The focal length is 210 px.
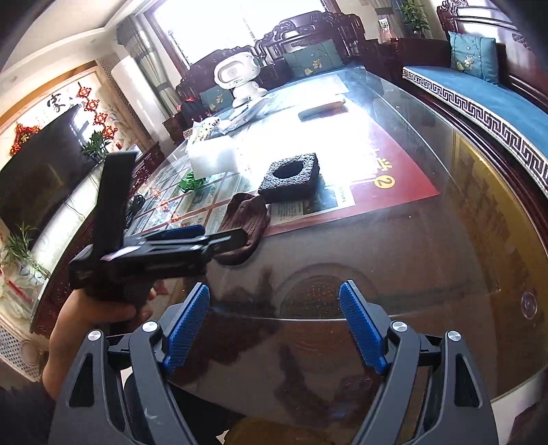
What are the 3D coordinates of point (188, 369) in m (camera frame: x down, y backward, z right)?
(0.130, -0.152, -0.078)

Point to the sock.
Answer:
(245, 228)

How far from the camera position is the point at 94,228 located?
0.119m

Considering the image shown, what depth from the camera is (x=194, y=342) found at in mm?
172

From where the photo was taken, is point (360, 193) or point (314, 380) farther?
point (360, 193)

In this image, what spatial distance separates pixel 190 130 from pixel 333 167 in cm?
204.3

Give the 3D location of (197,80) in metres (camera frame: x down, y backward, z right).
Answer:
(-1.740, -1.885, -0.883)

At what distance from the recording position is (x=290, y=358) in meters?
0.133

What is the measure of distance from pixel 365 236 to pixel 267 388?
15.2 cm

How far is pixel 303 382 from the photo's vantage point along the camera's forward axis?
117mm

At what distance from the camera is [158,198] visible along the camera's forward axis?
0.495 m

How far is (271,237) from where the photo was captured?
228 mm

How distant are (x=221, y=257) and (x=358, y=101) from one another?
19.15 inches

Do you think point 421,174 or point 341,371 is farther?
point 421,174

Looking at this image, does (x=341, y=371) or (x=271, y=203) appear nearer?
(x=341, y=371)

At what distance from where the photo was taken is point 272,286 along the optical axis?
18.4 centimetres

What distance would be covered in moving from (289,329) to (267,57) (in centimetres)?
240.8

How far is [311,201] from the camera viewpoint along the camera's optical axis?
239mm
